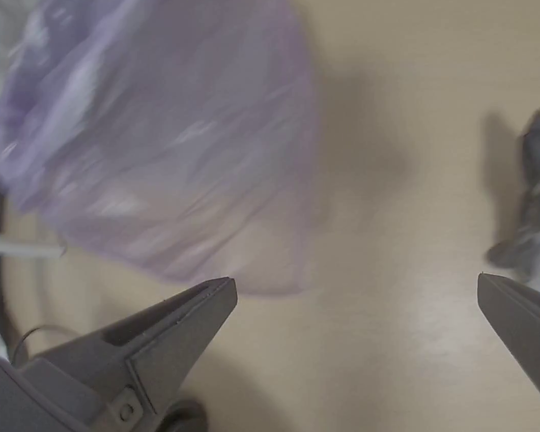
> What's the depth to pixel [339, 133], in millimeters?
roughly 281 millimeters
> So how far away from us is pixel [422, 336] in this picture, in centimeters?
roughly 23.7 centimeters
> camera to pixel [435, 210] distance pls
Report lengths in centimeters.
roughly 23.2 centimeters
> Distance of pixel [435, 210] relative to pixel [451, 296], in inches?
roughly 3.5 inches
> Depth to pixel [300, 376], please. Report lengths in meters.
roughly 0.298 meters
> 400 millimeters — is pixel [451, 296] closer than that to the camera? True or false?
true
